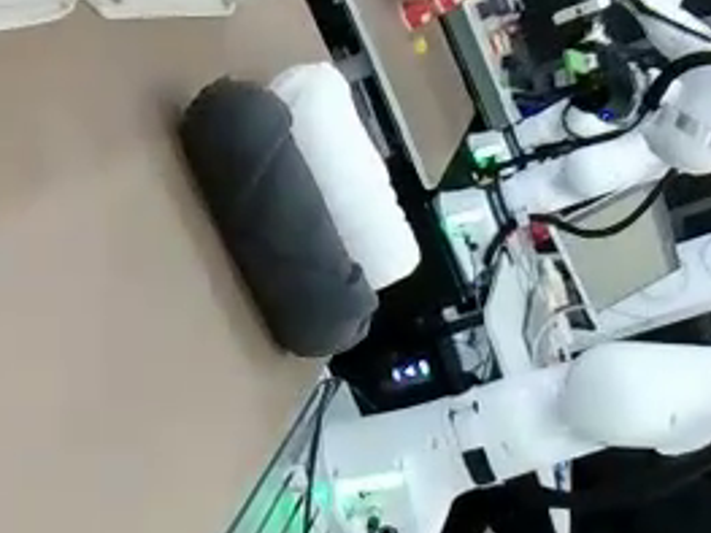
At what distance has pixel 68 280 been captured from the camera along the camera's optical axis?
0.501m

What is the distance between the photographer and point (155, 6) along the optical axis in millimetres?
707

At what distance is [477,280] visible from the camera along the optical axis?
2211mm

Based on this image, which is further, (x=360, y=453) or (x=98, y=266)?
(x=360, y=453)

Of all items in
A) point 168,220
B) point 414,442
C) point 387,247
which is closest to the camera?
point 168,220

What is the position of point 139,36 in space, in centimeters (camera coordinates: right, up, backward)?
(-15.3, 16.9, -68.7)

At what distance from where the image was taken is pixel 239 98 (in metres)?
0.681

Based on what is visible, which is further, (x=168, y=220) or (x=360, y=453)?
(x=360, y=453)

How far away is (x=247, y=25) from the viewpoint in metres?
0.920

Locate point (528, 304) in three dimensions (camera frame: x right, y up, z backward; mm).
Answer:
(470, -96, -2633)

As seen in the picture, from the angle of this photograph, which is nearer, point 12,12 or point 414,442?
point 12,12

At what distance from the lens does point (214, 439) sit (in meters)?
0.589

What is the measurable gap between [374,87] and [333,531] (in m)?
1.193

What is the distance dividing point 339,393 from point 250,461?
572 millimetres

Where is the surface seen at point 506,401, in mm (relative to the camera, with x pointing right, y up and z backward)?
(167, -145, -1059)

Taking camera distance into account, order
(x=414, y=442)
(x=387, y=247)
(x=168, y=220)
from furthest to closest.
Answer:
1. (x=414, y=442)
2. (x=387, y=247)
3. (x=168, y=220)

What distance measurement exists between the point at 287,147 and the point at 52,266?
0.804 ft

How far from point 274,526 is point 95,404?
0.499 meters

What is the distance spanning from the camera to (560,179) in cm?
212.7

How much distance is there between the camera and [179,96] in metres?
0.721

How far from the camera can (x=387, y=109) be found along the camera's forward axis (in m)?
2.034

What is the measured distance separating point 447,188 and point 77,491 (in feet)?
6.039

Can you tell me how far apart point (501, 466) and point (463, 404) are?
0.081 meters
